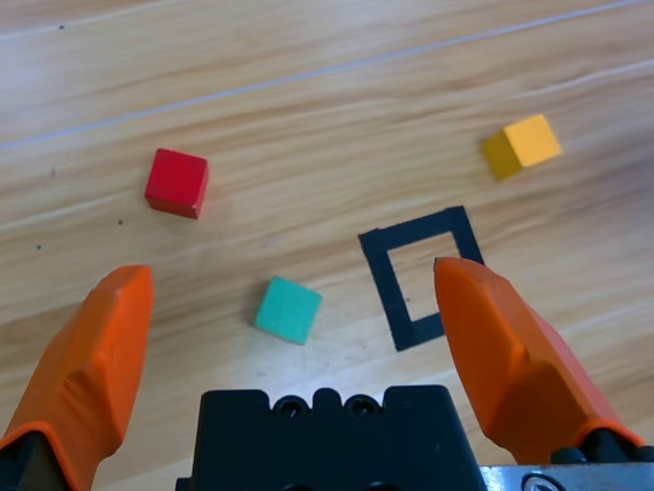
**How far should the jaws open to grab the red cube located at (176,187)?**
4.4 cm

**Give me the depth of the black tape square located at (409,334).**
39.9 cm

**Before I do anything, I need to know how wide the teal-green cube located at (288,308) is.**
3.9 cm

